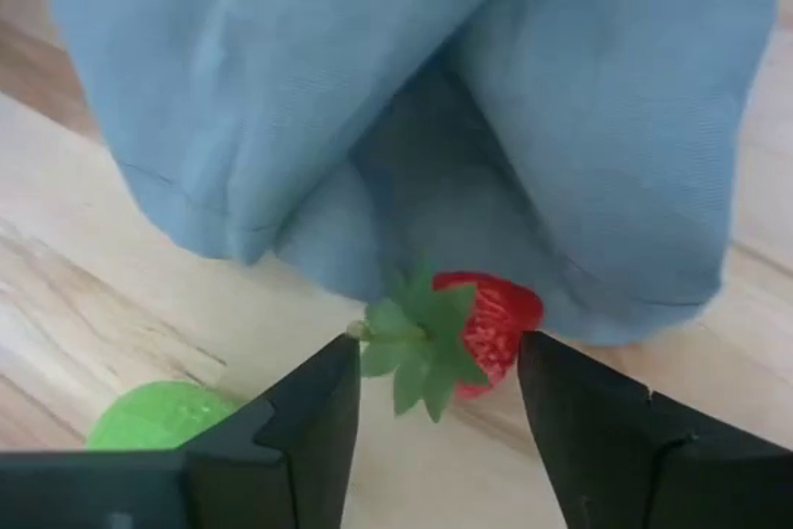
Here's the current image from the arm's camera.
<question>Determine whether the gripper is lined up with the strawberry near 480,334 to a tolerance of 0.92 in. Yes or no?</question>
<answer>Yes</answer>
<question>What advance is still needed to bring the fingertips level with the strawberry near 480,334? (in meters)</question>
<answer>About 0.005 m.</answer>
